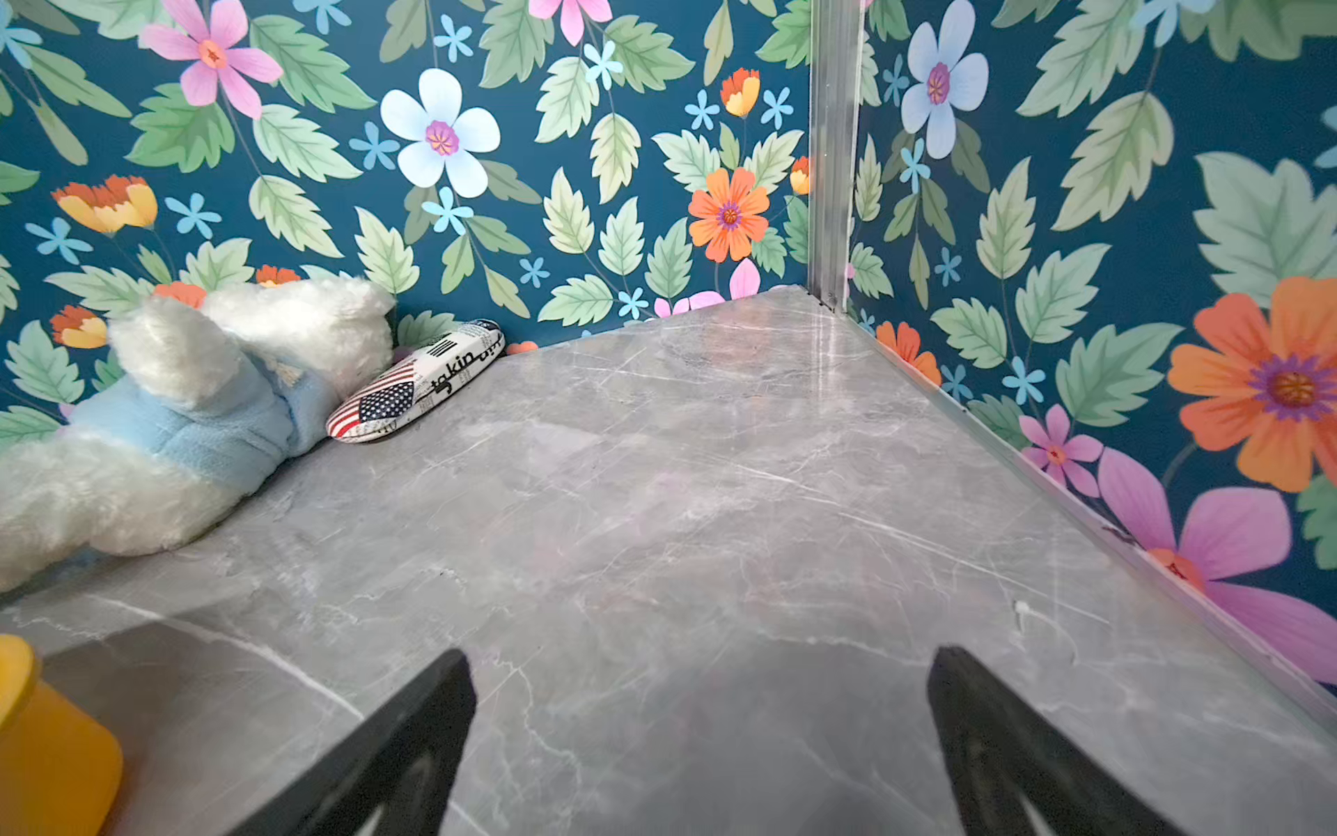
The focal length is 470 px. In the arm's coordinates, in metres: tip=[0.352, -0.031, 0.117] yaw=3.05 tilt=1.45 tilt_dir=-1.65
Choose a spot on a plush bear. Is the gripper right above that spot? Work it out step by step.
Plush bear: pixel (244, 370)
Spot straight below the gripper: below the picture
Gap right in the picture ≈ -0.281 m
Gap up in the picture ≈ 0.203 m
Picture right, in the arm's axes = (cos(yaw), sin(yaw)) = (cos(3.05), sin(3.05)) = (-0.996, 0.091)
Picture up, in the arm's axes = (-sin(yaw), cos(yaw)) = (-0.091, -0.996)
Move = gap right × picture right + gap up × picture up = -0.281 × (-0.996, 0.091) + 0.203 × (-0.091, -0.996) = (0.261, -0.228) m
Target = tip + move = (0.352, -0.031) + (0.261, -0.228) = (0.613, -0.259) m
Distance to move = √(0.261² + (-0.228)²) = 0.347 m
Lined up (within 0.02 m)? 0.347 ≥ 0.02, so no
